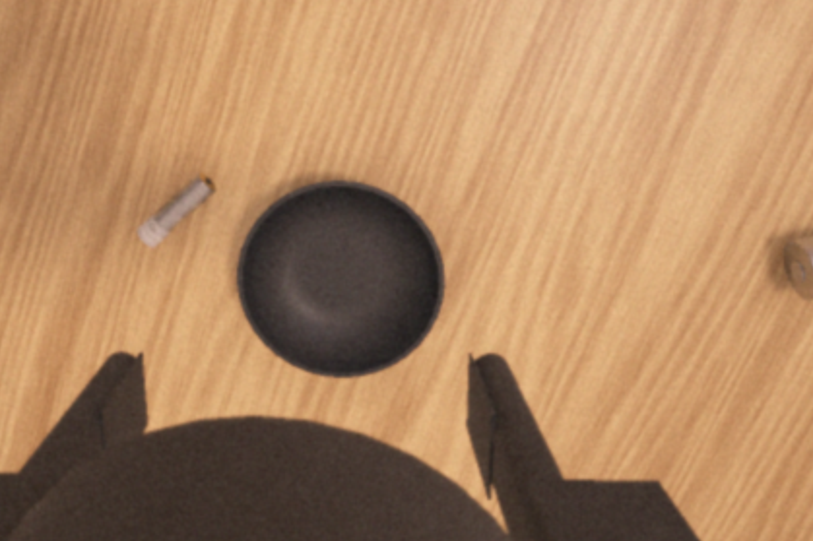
- the battery at (177, 210) vs pixel (10, 115) nearest fingers: The battery at (177, 210)
- pixel (610, 179) L/R of the fingertips: Right
- finger-to-bowl at (340, 280) gap: 26.6 centimetres
- side offset from the fingertips to pixel (633, 351): Right 17.2 centimetres
- pixel (633, 351) forward separation from the fingertips along the approach axis: 25.8 centimetres
- pixel (610, 179) depth from viewpoint: 39.0 centimetres
